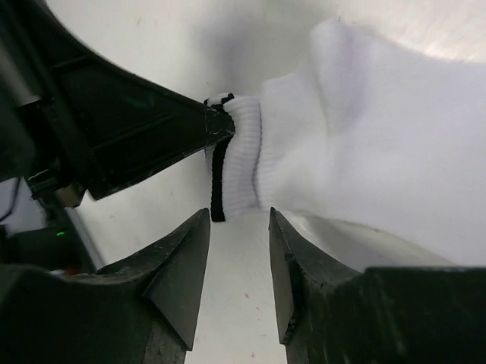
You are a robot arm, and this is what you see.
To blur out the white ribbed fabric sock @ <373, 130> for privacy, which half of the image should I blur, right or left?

right

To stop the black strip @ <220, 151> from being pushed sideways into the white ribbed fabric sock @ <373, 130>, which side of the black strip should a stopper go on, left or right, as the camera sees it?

right

